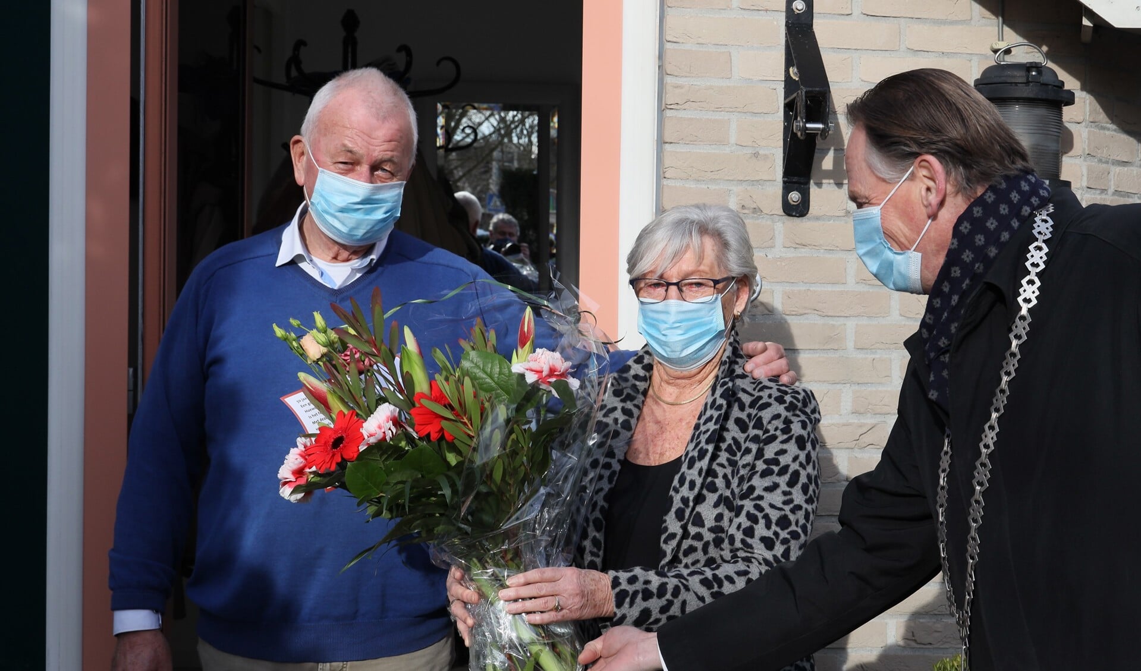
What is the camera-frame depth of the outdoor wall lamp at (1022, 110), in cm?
269.3
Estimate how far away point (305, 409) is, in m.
2.168
